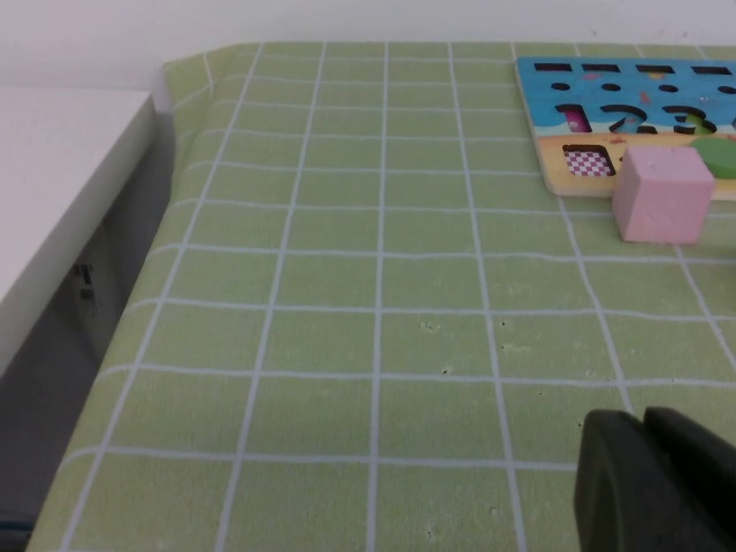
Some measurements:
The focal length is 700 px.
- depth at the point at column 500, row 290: 13.2 inches
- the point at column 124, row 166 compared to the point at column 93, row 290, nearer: The point at column 124, row 166
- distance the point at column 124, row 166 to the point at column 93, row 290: 5.4 inches
